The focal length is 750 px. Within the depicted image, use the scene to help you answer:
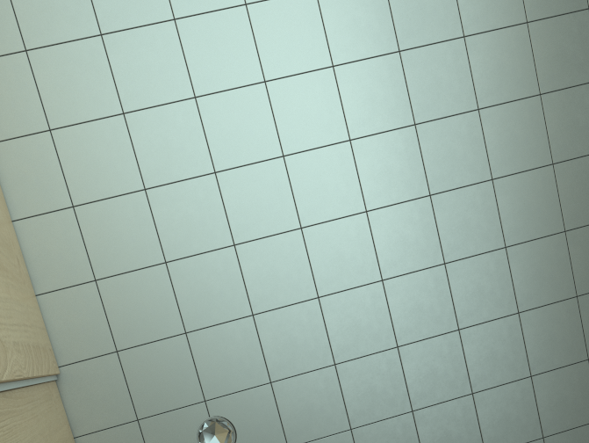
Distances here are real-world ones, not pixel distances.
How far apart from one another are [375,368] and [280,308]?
1.78 feet

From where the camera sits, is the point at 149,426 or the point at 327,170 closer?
the point at 149,426

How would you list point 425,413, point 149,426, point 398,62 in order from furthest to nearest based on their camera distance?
point 398,62 → point 425,413 → point 149,426

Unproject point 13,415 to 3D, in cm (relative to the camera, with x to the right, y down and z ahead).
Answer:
(-79, 52, 202)

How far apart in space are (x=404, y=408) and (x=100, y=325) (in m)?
1.49

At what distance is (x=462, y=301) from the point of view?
3733 millimetres

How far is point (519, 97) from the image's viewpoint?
395 cm

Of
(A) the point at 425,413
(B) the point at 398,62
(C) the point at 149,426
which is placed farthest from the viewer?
(B) the point at 398,62

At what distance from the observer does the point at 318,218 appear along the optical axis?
12.0ft

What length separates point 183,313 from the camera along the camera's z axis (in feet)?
11.3

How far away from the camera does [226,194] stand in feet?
11.8

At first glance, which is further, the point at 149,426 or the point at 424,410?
the point at 424,410

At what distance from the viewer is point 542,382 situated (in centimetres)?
375

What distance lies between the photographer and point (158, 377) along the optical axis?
3376mm

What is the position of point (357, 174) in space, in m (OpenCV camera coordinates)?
(0.29, -0.20, 3.73)

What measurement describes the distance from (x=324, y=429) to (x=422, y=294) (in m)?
0.80

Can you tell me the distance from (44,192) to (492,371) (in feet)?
7.38

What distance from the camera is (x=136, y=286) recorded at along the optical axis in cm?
343

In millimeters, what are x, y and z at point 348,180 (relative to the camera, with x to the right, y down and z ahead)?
(251, -172, 3715)

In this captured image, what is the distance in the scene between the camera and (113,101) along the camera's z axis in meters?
3.55

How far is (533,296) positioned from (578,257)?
1.00 feet

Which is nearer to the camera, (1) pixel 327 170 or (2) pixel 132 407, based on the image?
(2) pixel 132 407

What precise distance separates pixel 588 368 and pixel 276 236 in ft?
5.67
